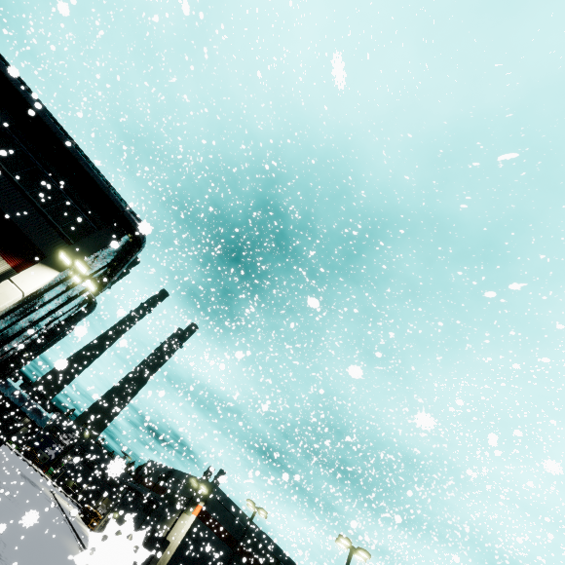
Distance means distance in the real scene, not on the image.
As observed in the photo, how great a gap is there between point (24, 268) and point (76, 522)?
43914 mm

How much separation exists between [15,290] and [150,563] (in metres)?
35.6

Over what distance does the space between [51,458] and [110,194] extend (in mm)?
86430

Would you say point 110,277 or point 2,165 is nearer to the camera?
point 2,165

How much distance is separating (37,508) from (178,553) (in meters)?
15.3

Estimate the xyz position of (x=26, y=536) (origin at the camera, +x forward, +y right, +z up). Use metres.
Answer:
(21.66, -17.26, -17.05)

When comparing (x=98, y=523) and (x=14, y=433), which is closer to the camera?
(x=14, y=433)

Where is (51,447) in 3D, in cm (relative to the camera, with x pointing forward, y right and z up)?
(7585, -5517, -3910)

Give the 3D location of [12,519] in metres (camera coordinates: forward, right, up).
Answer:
(22.40, -18.89, -16.50)

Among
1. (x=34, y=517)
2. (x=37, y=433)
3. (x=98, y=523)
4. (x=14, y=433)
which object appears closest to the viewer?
(x=34, y=517)

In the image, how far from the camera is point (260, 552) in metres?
39.0

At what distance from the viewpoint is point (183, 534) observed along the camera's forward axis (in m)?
34.2

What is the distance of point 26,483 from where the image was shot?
136 feet

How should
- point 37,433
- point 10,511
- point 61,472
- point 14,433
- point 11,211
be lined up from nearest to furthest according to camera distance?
point 11,211
point 10,511
point 14,433
point 61,472
point 37,433

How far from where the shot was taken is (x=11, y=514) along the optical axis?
23272mm

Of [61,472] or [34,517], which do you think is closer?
[34,517]

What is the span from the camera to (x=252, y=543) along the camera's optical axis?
38.7 metres

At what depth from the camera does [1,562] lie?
1506 cm

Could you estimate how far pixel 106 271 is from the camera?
23.7 meters

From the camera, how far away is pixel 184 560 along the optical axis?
33665 millimetres

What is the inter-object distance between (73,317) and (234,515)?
1167 inches

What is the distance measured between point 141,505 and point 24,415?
57.5m

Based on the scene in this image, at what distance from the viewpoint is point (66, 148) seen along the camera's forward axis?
17341mm
